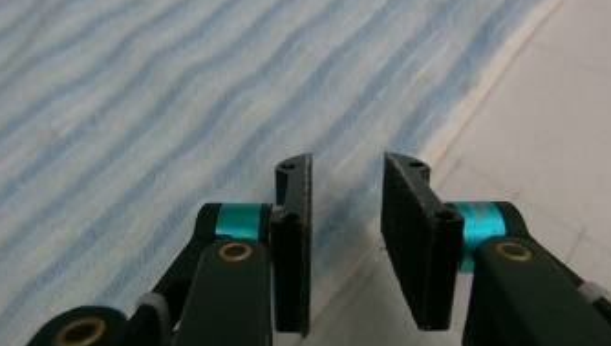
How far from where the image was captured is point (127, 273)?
0.389ft

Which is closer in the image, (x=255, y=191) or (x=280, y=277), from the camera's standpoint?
(x=280, y=277)

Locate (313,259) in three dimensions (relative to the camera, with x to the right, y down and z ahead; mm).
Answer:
(2, 25, 116)

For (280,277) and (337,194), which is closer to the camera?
(280,277)

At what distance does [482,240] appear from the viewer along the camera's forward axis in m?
0.07

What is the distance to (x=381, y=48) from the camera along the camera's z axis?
149 mm

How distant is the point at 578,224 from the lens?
0.11 m

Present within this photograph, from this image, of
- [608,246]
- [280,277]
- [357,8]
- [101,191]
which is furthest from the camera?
[357,8]

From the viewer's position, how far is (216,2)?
0.553ft

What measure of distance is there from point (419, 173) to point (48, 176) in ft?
0.41

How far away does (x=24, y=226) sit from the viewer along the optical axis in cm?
12.9

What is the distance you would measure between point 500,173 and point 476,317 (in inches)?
2.70

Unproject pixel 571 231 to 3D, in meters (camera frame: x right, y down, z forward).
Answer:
(0.076, 0.017, 0.113)

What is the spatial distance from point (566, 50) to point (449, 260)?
114 millimetres

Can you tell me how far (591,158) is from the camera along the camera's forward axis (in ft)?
0.40

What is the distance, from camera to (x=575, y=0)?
151 millimetres

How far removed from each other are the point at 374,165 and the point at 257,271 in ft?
0.24

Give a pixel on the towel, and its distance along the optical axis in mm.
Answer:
(103, 72), 156 mm
